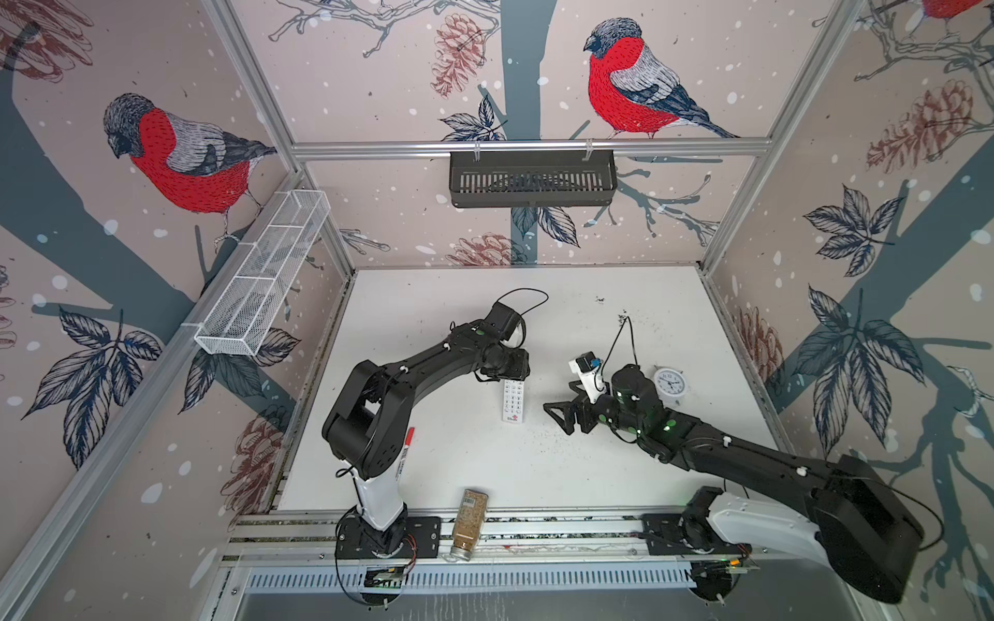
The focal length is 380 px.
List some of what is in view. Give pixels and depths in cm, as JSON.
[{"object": "glass spice jar", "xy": [470, 519], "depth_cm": 72.8}]
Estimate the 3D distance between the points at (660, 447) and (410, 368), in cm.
42.0
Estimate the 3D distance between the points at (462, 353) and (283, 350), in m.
0.601
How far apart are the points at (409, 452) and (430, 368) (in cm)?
41.5
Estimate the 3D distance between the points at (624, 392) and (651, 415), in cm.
6.2
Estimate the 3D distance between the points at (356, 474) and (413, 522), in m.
0.328
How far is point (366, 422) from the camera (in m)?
0.493
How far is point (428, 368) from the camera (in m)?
0.551
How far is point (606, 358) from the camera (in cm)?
71.8
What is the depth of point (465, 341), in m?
0.648
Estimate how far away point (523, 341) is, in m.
0.783
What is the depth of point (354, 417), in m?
0.495
